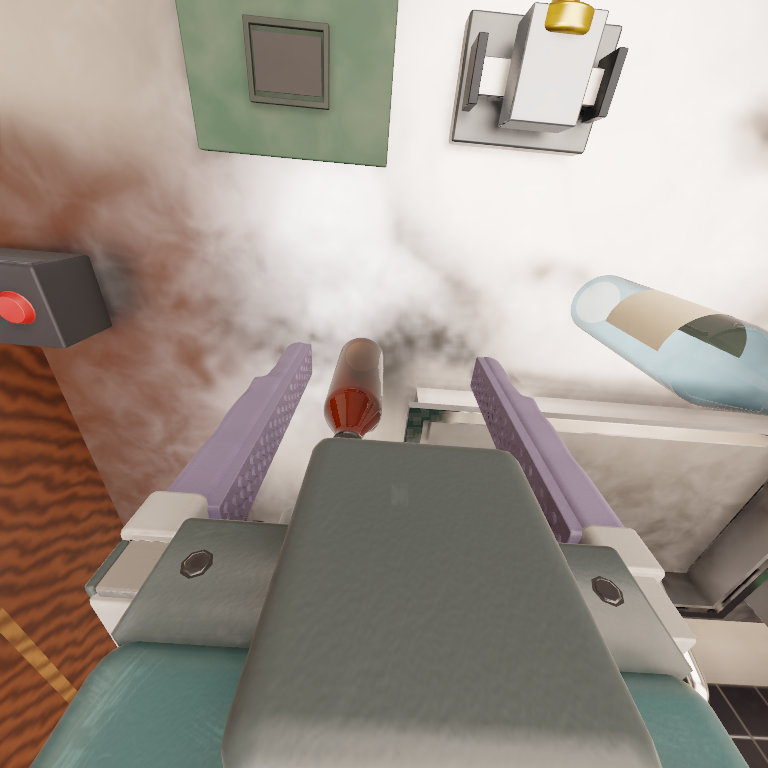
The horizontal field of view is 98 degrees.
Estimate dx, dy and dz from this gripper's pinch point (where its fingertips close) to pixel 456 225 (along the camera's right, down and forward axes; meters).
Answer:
(0.077, -0.169, 0.208)

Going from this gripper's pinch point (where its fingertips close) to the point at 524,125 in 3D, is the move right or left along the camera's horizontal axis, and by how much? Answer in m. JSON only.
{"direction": "right", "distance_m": 0.115}

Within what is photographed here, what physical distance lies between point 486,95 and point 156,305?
431 millimetres

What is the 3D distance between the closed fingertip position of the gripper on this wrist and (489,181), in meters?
0.298

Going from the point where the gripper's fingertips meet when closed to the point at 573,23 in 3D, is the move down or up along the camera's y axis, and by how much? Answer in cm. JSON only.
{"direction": "up", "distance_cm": 24.8}

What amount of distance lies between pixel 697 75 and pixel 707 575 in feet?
2.644

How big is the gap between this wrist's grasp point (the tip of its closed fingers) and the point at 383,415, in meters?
0.342

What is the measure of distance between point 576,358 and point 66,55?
2.088ft

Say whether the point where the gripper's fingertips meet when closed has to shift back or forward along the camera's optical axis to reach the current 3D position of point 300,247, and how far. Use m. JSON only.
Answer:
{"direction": "forward", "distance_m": 0.222}

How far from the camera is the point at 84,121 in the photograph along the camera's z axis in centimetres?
33.5

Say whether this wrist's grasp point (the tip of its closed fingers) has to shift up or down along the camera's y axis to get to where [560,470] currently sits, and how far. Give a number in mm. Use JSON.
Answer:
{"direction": "down", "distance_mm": 34}

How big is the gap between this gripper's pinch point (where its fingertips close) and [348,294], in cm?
27.2

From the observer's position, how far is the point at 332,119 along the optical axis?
321 mm

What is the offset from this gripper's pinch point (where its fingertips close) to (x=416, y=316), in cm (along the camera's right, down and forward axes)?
(3.7, -7.7, 26.0)

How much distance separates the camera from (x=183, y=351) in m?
0.458

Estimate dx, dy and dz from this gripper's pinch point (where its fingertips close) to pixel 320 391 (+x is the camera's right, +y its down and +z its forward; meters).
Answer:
(-0.097, 0.020, 0.318)

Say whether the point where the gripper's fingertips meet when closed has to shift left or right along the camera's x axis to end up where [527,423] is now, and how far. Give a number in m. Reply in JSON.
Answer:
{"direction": "right", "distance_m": 0.045}

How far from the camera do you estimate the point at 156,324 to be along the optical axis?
43.9 centimetres

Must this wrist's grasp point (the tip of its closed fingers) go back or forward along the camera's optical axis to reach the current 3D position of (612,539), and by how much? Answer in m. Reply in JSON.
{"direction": "back", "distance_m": 0.094}

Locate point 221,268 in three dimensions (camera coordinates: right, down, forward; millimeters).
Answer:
(-196, -139, 403)
